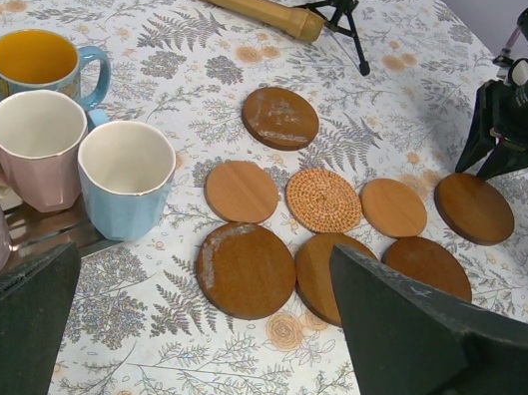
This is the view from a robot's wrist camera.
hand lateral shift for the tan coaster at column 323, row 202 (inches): right: 5.7
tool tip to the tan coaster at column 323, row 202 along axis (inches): 10.2
